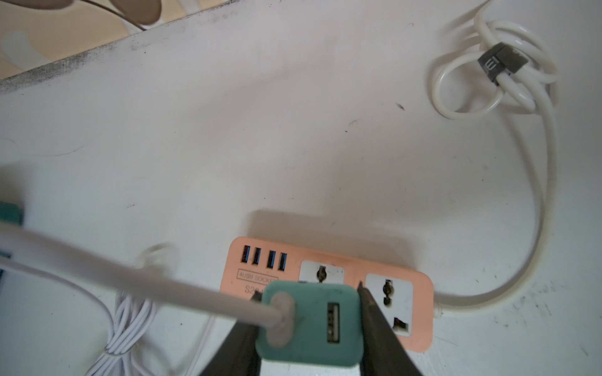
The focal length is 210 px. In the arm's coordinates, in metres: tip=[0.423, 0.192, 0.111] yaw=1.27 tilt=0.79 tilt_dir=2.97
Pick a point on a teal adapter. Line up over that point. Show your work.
Teal adapter: at (312, 325)
Where the gripper would land: (307, 304)
Error right in the picture ~ 0.005 m
Error up in the picture ~ -0.003 m
Picture right, in the arm's axes = (cos(yaw), sin(yaw)) = (cos(1.27), sin(1.27)) = (0.296, 0.955)
Picture up, in the arm's axes = (-sin(yaw), cos(yaw)) = (-0.955, 0.296)
Move = error right * picture right + error up * picture up = 0.005 * (0.296, 0.955) + (-0.003) * (-0.955, 0.296) = (0.004, 0.004) m
New position = tip + move = (0.423, 0.192) + (0.004, 0.004) = (0.427, 0.196) m
Length of the move = sqrt(0.004**2 + 0.004**2) = 0.006 m
Lined up to begin with (within 0.02 m)? 0.006 < 0.02, so yes
